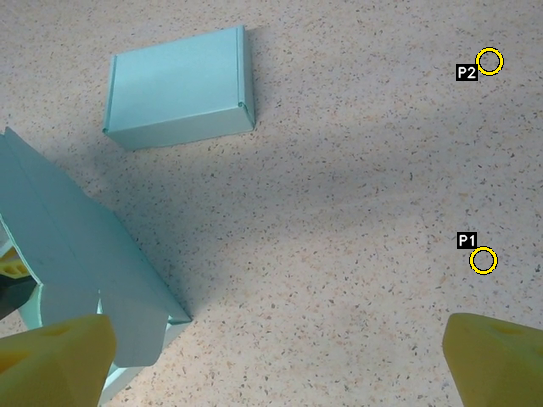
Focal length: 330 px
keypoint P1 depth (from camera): 10.4 inches
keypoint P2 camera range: 12.5 inches
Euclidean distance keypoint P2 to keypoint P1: 7.7 inches
